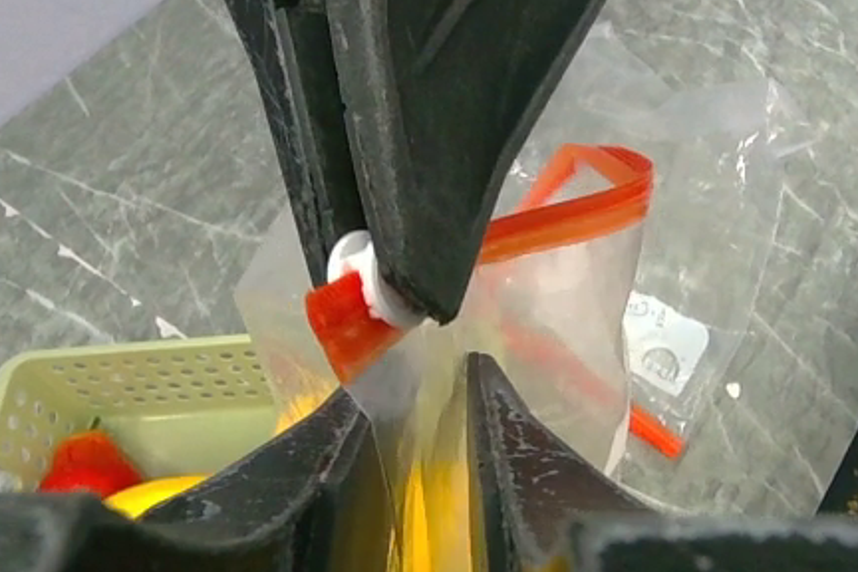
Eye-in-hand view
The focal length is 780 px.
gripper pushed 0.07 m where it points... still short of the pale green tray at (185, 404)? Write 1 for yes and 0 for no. 1
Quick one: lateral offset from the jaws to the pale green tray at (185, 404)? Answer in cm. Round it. 18 cm left
